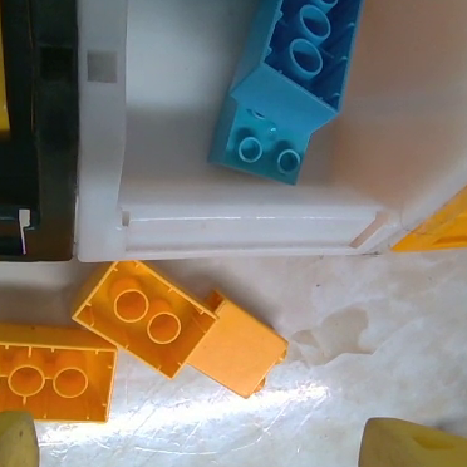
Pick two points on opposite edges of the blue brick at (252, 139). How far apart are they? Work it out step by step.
Physical size ≈ 3.4 cm
Edge pixels: (217, 128), (303, 155)
Size in the image = √((303 − 217)² + (155 − 128)²) = 90 px
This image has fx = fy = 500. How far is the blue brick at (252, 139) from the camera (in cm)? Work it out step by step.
Distance = focal length × physical size ÷ size in the image = 500 × 3.4 ÷ 90 = 18.9 cm
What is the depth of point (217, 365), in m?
0.208
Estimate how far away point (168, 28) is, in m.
0.184
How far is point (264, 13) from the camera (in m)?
0.172
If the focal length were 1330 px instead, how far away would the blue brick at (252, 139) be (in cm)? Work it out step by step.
Distance = focal length × physical size ÷ size in the image = 1330 × 3.4 ÷ 90 = 50.2 cm
